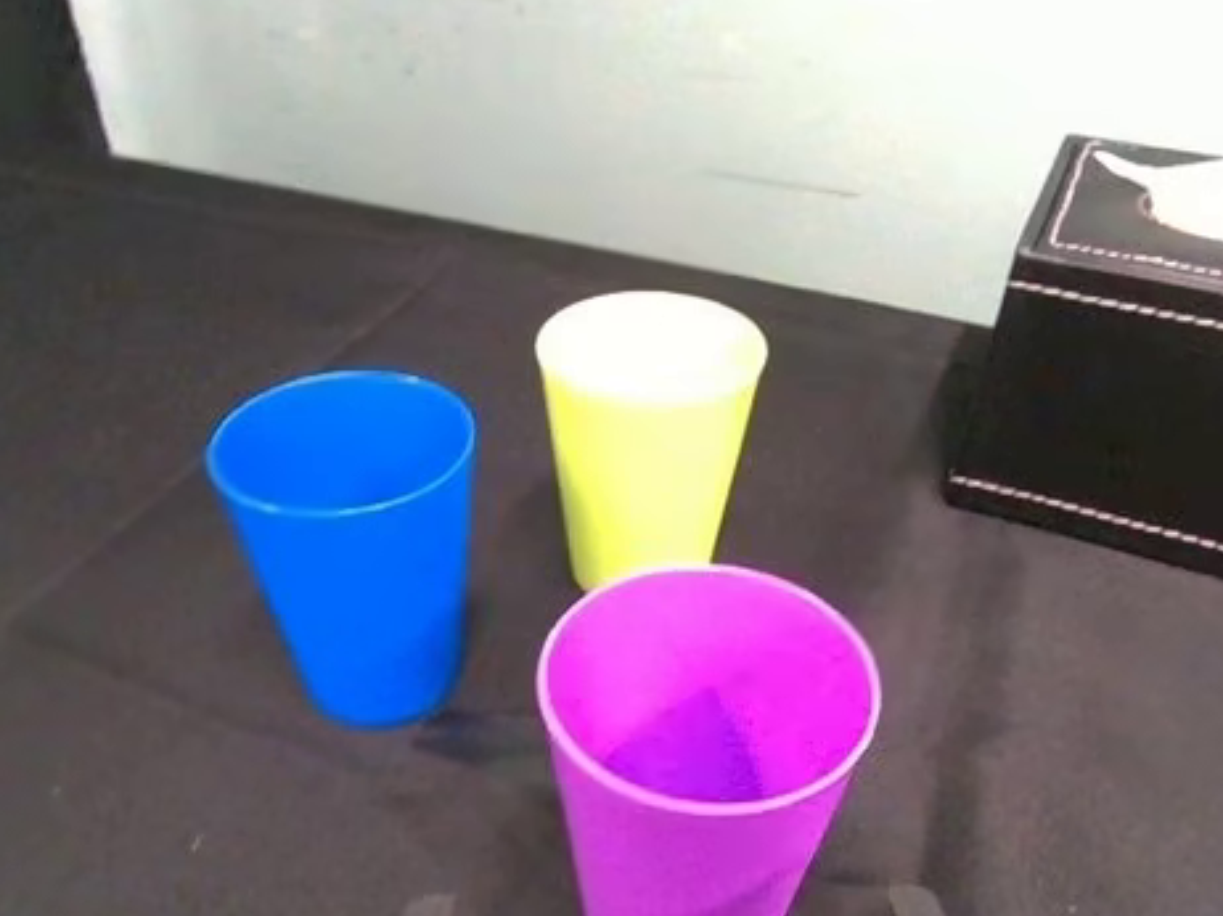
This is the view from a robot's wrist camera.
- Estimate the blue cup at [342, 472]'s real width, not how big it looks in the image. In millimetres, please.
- 54 millimetres
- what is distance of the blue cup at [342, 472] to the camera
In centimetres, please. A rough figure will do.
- 29 centimetres
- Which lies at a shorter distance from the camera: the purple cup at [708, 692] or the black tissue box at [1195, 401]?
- The purple cup
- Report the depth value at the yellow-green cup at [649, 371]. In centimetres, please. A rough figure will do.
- 32 centimetres
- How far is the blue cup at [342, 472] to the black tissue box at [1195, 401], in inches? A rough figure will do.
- 10 inches
